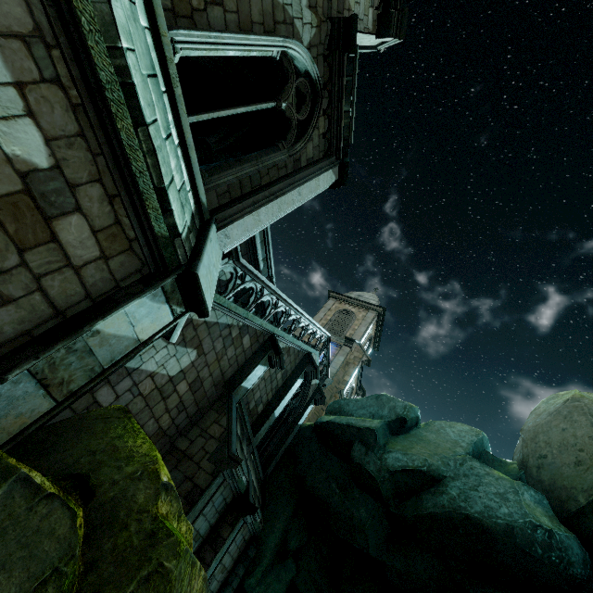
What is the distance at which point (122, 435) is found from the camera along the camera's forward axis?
3.71 meters

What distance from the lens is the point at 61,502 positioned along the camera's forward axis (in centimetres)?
238

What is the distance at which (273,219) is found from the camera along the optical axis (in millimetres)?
7008

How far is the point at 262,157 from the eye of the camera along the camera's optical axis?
6.19 meters

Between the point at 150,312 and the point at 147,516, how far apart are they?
2.18 metres

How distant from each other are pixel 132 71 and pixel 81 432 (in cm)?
410

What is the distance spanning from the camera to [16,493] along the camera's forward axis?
2.22 metres

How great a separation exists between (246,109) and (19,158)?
4094mm

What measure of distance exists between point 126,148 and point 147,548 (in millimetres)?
3855

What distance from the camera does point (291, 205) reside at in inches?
280

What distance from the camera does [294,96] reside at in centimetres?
671

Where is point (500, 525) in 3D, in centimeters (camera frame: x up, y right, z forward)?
(-611, 545, 790)

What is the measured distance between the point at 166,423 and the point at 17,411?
15.6ft

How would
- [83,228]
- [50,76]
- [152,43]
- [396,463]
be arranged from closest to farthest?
[50,76]
[83,228]
[152,43]
[396,463]

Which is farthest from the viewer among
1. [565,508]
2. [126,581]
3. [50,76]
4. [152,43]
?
[565,508]

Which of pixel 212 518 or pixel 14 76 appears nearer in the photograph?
pixel 14 76

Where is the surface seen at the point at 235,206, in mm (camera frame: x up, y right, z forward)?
(1764, -1185, 5789)

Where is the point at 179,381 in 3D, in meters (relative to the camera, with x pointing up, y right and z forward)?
(-2.03, -2.80, 7.09)

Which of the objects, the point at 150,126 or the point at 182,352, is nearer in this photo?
the point at 150,126

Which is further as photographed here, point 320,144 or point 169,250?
point 320,144

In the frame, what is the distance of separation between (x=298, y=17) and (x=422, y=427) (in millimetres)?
13193

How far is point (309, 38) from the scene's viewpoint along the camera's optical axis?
642 cm

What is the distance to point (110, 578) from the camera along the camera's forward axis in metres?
2.39
